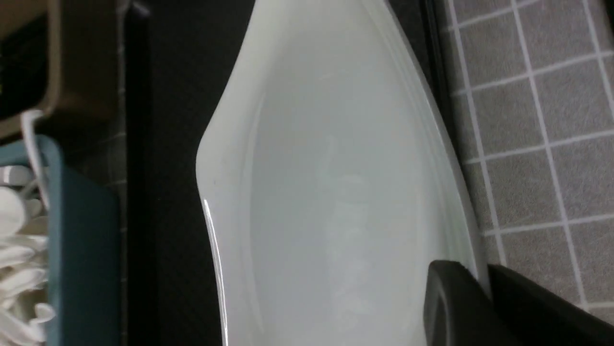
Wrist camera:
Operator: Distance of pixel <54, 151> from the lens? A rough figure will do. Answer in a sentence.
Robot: Seen from the camera, pixel <54, 151> lies at a depth of 357 millimeters.
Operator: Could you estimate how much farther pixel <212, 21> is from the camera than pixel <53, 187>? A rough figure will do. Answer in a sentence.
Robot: How much farther pixel <212, 21> is than pixel <53, 187> from the camera: 62 millimeters.
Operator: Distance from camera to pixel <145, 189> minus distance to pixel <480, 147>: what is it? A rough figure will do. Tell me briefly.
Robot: The extra depth of pixel <145, 189> over pixel <480, 147> is 130 millimeters.
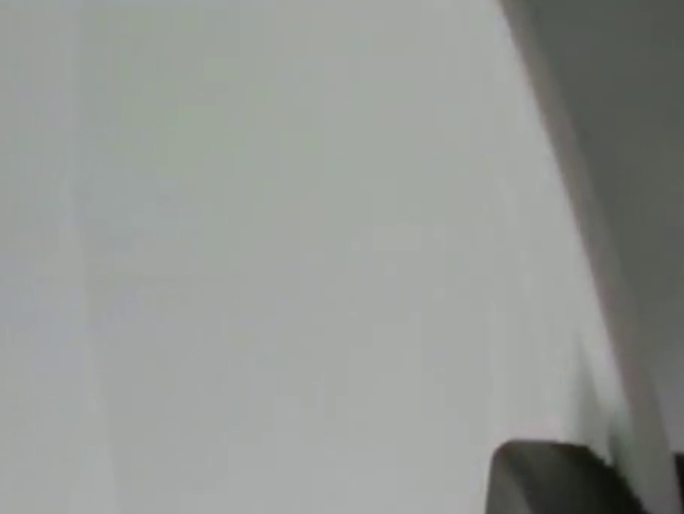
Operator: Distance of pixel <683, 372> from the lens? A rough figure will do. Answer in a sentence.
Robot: Seen from the camera, pixel <683, 372> lies at a depth of 306 millimeters.
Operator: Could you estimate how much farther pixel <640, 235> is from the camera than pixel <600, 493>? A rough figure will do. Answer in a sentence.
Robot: How much farther pixel <640, 235> is than pixel <600, 493> from the camera: 205 millimeters.
